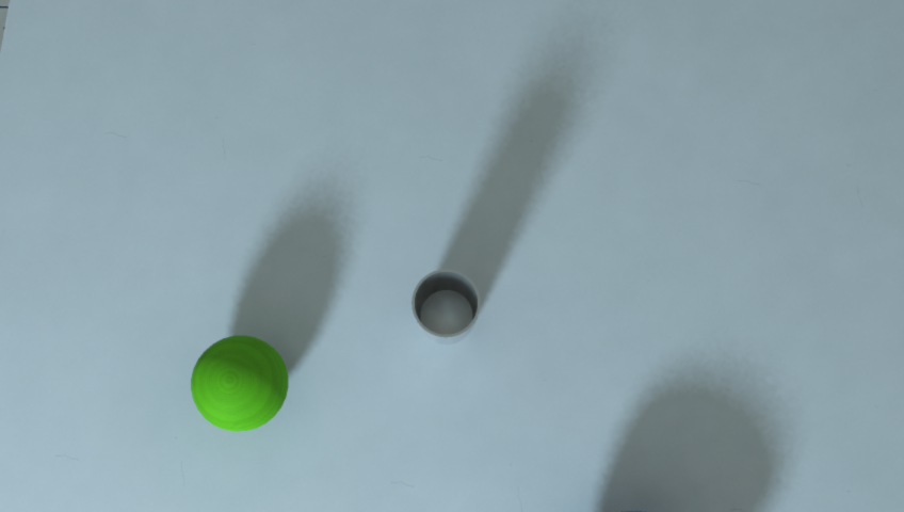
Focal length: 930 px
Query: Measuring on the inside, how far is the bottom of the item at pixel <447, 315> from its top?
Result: 6.1 cm
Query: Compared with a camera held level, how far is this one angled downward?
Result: 79 degrees
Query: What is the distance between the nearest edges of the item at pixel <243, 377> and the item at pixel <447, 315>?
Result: 8.3 cm
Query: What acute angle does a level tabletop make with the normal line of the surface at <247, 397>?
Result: 60 degrees
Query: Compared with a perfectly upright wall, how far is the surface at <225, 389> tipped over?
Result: 79 degrees
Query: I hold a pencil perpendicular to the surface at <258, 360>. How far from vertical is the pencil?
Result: 44 degrees
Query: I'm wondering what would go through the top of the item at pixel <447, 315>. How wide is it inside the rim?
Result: 3.6 cm
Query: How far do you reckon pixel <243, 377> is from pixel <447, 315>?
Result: 13.1 cm
